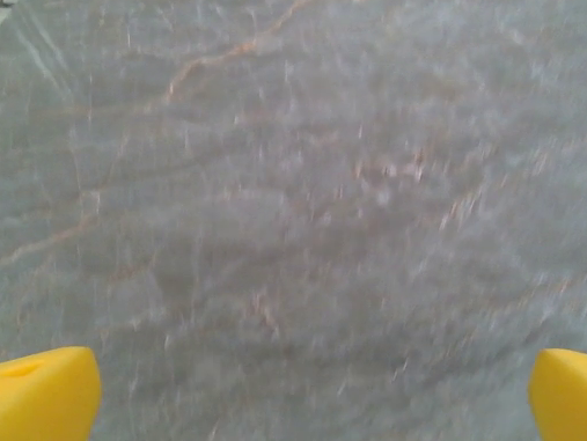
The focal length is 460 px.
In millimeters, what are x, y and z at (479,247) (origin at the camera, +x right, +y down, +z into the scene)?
(91, 13, 219)

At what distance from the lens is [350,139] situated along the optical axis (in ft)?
0.850

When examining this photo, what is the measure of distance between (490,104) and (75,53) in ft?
0.916

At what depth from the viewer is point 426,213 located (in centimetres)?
23.1

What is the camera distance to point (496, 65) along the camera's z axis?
28.3cm

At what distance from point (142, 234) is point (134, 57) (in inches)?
5.67

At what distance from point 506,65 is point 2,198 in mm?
311

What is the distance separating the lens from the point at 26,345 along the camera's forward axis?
0.688ft

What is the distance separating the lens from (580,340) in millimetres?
193

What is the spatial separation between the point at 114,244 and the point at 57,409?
0.159 m

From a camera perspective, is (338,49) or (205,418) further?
(338,49)

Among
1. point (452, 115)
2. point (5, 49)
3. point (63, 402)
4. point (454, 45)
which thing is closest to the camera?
point (63, 402)

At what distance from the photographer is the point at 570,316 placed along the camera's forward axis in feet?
0.651

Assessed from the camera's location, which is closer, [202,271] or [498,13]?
[202,271]

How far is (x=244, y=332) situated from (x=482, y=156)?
15.7 centimetres

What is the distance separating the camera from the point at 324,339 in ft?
0.660

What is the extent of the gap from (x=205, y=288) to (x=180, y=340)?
1.02 inches

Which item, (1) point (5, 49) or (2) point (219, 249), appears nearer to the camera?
(2) point (219, 249)

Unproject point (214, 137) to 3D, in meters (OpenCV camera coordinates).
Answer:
(-0.046, -0.049, 0.267)

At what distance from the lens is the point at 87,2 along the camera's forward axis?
349 mm

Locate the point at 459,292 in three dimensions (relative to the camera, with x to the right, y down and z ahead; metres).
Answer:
(0.076, 0.033, 0.208)

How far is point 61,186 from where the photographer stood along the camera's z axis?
25.5cm

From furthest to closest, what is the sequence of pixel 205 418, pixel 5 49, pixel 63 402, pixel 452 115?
pixel 5 49
pixel 452 115
pixel 205 418
pixel 63 402
